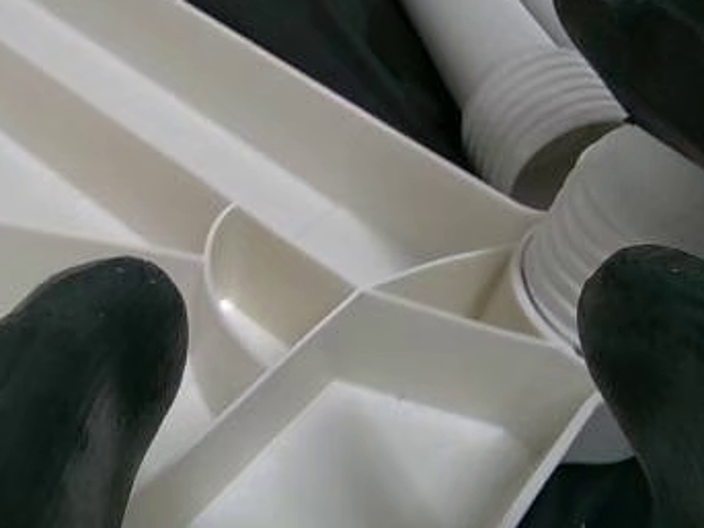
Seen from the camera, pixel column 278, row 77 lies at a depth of 9.7 in.
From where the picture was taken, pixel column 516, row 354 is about 7.4 in away.
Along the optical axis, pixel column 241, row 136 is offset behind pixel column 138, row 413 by 6.7 in.
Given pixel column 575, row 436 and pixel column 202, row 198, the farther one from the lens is pixel column 202, row 198.
